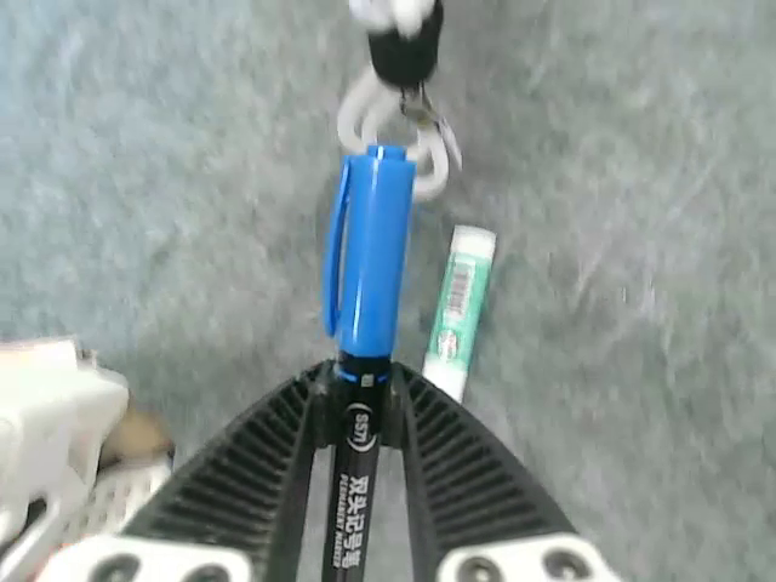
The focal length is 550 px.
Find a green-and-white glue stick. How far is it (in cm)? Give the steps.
Location: (473, 247)
Endpoints: (436, 307), (479, 317)
Size in pixels = √((479 - 436)² + (317 - 307)²) = 44 px
Actual size ≈ 2.0 cm
Distance from the camera = focal length · actual size / size in pixels = 550 · 2.0 / 44 = 25.0 cm
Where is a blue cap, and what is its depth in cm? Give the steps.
Location: (376, 181)
Endpoints: (352, 354), (379, 146)
Size in pixels = √((379 - 352)² + (354 - 146)²) = 210 px
Actual size ≈ 4.3 cm
Distance from the camera = focal length · actual size / size in pixels = 550 · 4.3 / 210 = 11.3 cm
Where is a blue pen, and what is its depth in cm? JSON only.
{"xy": [372, 205], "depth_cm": 10.8}
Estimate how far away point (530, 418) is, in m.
0.258
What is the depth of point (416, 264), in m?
0.262
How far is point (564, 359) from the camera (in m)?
0.259
